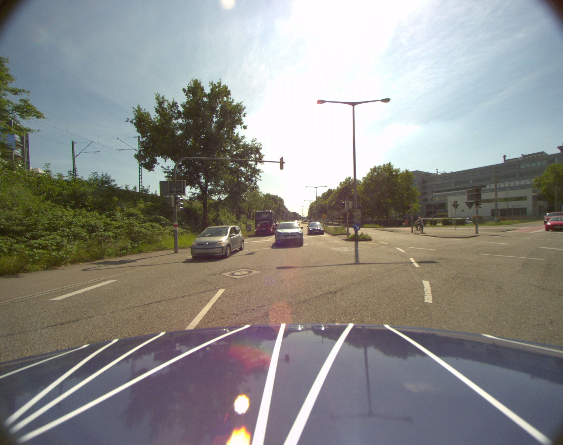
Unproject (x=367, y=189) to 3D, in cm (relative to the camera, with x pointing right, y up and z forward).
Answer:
(2260, 870, 5240)

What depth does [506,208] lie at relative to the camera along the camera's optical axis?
73682mm

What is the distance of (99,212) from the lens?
1333cm

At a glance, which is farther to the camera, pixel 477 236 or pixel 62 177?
pixel 477 236

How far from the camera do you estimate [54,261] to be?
7569 mm

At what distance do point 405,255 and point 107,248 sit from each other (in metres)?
13.8

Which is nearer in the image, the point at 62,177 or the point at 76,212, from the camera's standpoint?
the point at 76,212

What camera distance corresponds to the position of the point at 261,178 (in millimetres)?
32469

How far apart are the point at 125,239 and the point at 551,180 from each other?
364 ft

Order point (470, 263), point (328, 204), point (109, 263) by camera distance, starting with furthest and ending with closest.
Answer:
point (328, 204) → point (109, 263) → point (470, 263)

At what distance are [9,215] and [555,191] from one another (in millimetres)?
113859

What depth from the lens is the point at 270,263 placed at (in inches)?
311

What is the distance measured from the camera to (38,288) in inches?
225

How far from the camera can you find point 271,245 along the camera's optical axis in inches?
548

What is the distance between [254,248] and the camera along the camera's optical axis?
43.1 ft

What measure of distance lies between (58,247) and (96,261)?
1.40 m

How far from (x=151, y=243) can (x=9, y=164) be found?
1084cm

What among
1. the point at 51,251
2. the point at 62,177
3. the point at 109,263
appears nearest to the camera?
the point at 51,251

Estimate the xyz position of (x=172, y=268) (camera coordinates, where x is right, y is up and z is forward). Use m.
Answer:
(-4.26, -1.79, 7.94)

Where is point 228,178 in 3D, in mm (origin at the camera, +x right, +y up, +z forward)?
(-6050, 5036, 23277)

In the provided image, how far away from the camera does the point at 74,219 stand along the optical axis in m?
10.4

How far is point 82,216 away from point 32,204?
196 centimetres
